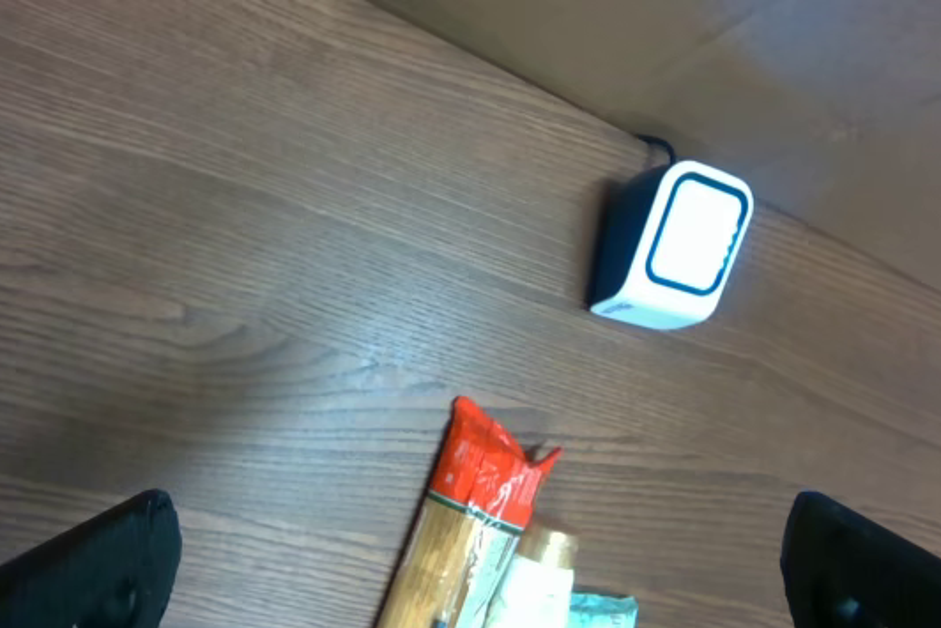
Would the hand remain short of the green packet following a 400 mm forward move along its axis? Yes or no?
no
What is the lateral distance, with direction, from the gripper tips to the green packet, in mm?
right: 104 mm
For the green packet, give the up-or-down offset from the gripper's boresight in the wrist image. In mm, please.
down: 338 mm
